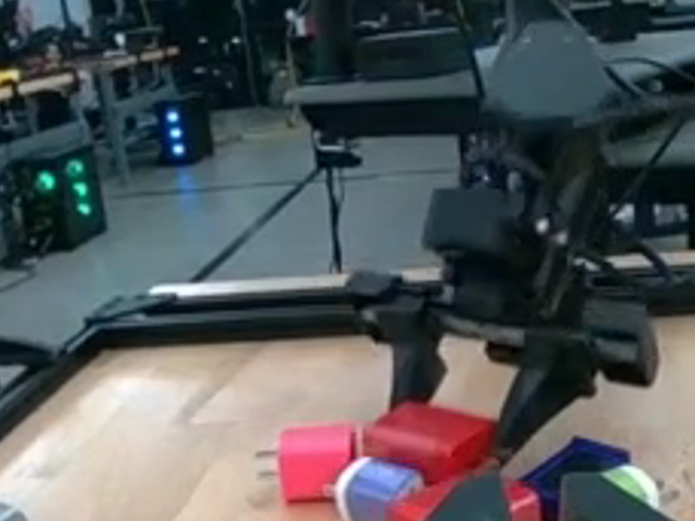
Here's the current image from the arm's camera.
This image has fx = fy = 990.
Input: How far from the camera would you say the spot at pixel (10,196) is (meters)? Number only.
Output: 4.74
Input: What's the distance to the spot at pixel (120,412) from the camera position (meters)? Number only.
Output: 0.67
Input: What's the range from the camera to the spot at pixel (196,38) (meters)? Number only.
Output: 5.52
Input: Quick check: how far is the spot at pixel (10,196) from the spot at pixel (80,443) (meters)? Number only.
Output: 4.35
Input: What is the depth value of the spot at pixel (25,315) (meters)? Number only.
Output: 3.78
